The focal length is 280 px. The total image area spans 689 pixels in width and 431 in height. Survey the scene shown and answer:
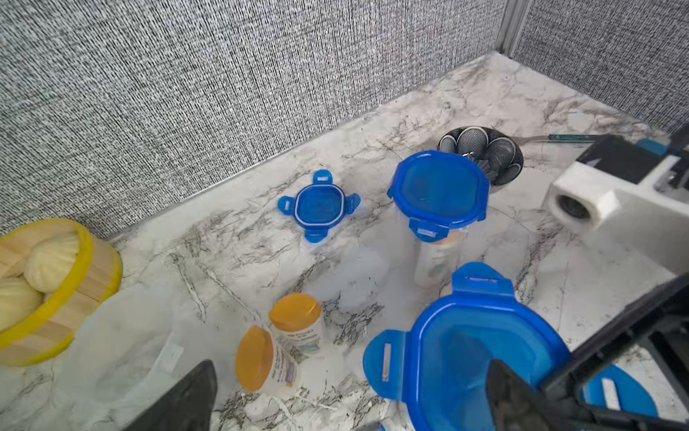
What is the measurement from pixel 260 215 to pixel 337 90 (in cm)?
25.9

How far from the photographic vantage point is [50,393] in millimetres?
306

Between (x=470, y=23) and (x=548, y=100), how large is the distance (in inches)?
8.50

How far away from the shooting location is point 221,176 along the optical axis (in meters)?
0.487

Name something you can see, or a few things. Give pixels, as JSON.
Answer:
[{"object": "empty clear cup", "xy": [123, 340]}]

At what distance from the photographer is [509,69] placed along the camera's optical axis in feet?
1.949

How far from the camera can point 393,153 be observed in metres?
0.476

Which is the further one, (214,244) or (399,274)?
(214,244)

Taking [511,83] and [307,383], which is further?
[511,83]

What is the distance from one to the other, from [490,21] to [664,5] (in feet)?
0.861

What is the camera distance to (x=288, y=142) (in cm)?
51.3

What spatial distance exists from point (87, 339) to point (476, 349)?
10.92 inches

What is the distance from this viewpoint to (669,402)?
0.263 metres

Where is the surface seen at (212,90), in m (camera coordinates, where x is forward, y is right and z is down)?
(0.413, -0.197, -0.175)

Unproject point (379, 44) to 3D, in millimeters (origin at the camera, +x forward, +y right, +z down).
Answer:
(500, 64, -289)

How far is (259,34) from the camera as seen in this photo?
1.313ft

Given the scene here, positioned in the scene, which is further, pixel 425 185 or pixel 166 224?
pixel 166 224

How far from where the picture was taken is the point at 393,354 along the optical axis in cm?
15.4
